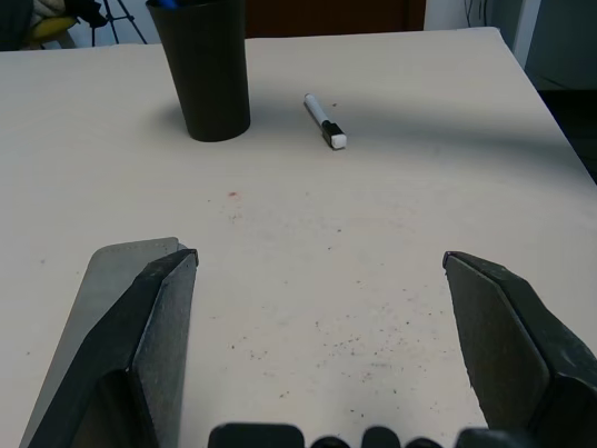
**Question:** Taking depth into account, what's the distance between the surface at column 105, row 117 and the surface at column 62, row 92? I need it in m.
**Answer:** Estimated: 0.130 meters.

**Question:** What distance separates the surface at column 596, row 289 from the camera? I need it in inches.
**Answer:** The surface at column 596, row 289 sits about 8.6 inches away.

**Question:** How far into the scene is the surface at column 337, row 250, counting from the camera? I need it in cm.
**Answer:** Close to 25.9 centimeters.

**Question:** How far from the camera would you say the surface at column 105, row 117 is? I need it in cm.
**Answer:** That's 45.4 centimeters.

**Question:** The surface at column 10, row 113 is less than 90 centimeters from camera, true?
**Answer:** Yes.

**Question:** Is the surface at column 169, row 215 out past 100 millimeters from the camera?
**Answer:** Yes.

